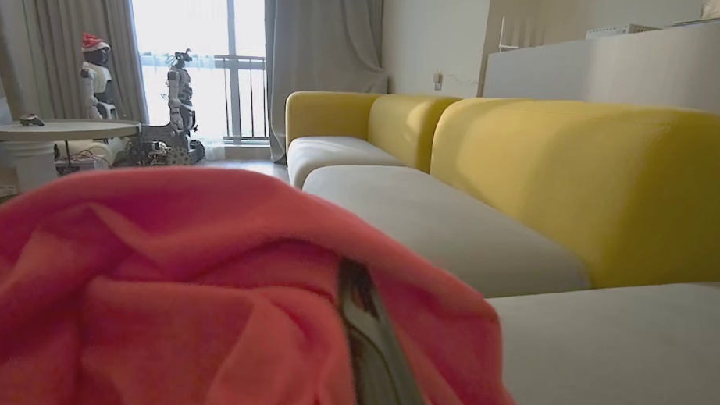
What distance separates the round white table at 59,129 from the camera?
Answer:
~1.99 meters
Is the surface at 381,108 more remote from the camera than the surface at 617,197?
Answer:
yes
Which one is more in the foreground, the surface at 711,4 or the surface at 454,44?
Answer:
the surface at 711,4
Is distance camera to the surface at 612,381 smaller than 0.8 meters?
Answer:
yes
